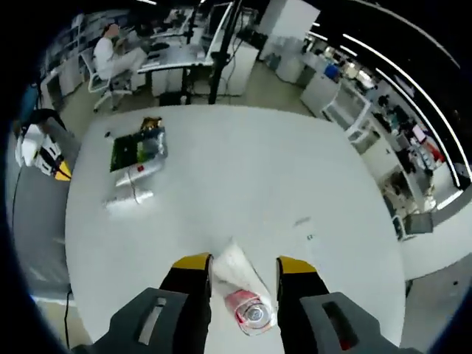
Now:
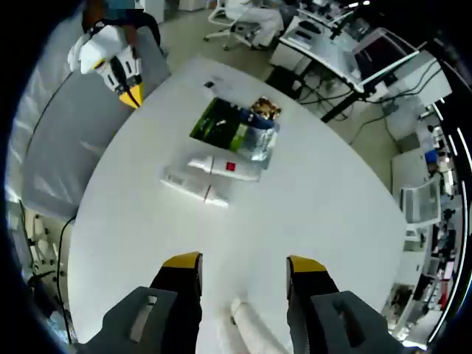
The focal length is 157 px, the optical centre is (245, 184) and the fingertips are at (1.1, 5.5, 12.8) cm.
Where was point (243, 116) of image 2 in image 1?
[137, 137]
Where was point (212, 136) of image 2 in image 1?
[123, 162]
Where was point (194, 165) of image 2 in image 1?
[119, 184]
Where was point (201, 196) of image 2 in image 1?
[132, 198]
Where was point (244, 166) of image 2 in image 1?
[149, 162]
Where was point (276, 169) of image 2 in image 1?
[176, 152]
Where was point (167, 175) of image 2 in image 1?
[105, 201]
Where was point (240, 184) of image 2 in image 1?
[155, 175]
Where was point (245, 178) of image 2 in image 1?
[155, 169]
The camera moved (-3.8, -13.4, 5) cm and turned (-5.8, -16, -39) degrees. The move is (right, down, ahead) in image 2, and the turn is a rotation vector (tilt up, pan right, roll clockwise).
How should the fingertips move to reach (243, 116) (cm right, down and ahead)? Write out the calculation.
Match in image 1: (137, 137)
Lens distortion: too large to triangulate
Estimated depth: about 30.6 cm
Right of the camera: about -0.4 cm
Down from the camera: about -14.4 cm
From the fingertips = (right, down, depth) - fingertips = (-0.4, -14.4, 30.6) - (1.1, 5.5, 12.8) = (-1.5, -19.9, 17.8) cm
Between the fingers? no
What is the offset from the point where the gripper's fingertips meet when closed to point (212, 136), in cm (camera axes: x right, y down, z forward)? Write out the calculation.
Match in image 1: (123, 162)
Lens distortion: too large to triangulate
Estimated depth: about 27.8 cm
Right of the camera: about -6.3 cm
Down from the camera: about -9.1 cm
From the fingertips = (right, down, depth) - fingertips = (-6.3, -9.1, 27.8) - (1.1, 5.5, 12.8) = (-7.4, -14.6, 15.0) cm
Between the fingers? no
